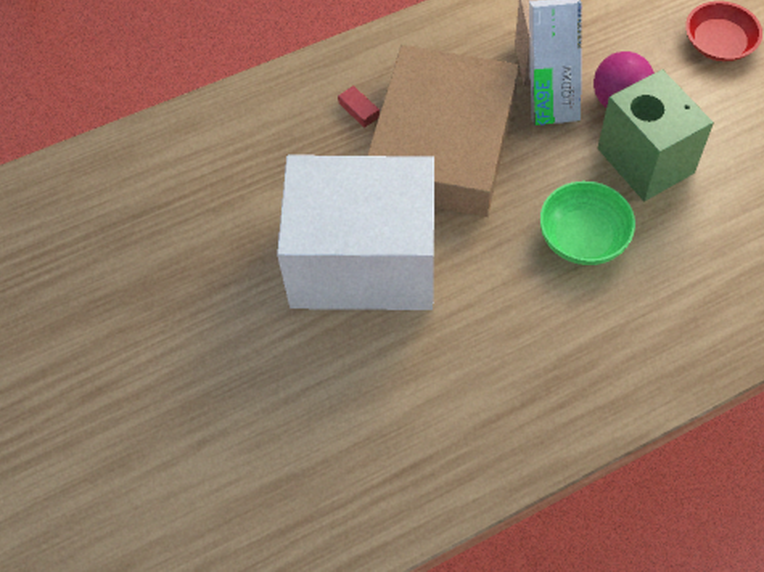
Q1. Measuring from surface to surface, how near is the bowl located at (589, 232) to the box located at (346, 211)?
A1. 3.6 inches

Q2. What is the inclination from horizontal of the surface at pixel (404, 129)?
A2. 0 deg

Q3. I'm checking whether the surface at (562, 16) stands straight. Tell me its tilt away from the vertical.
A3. 31 deg

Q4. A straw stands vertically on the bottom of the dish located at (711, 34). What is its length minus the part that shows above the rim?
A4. 0.5 inches

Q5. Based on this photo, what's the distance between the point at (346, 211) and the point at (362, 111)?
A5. 7.1 inches

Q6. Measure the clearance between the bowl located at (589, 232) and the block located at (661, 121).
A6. 1.0 inches

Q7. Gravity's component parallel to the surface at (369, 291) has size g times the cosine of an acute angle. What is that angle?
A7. 0 deg

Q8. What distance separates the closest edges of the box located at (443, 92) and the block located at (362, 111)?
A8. 0.3 inches

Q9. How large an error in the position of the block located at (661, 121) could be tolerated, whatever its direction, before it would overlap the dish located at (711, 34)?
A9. 3.6 inches

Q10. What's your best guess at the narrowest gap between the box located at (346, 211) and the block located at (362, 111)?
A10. 3.8 inches

